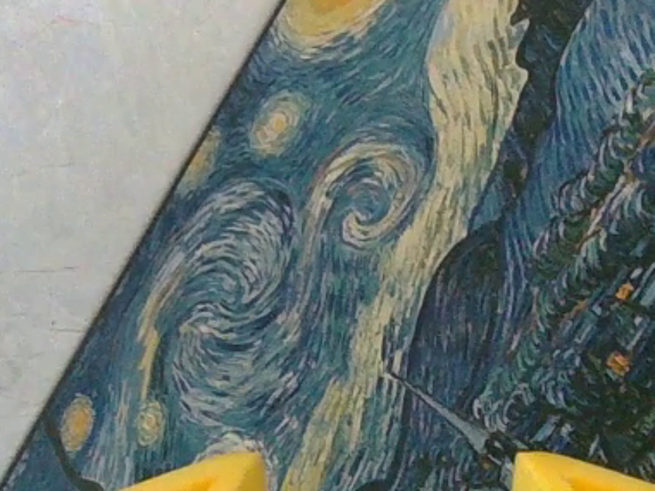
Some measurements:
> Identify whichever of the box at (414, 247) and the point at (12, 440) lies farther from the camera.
The point at (12, 440).
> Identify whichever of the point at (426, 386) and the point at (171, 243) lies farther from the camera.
The point at (171, 243).
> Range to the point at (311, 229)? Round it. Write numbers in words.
Eighteen centimetres.
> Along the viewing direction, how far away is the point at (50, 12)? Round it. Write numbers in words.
Eighteen centimetres.
